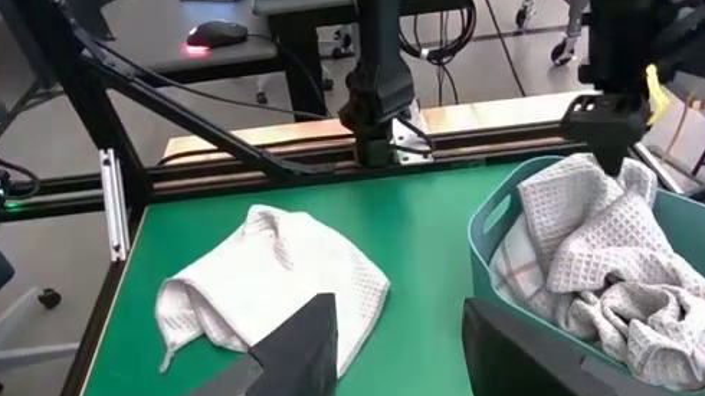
axial distance tip to the waffle-textured grey cloth at pixel <625, 295> (millimetres) = 261
the waffle-textured grey cloth at pixel <625, 295> left or right of hand = right
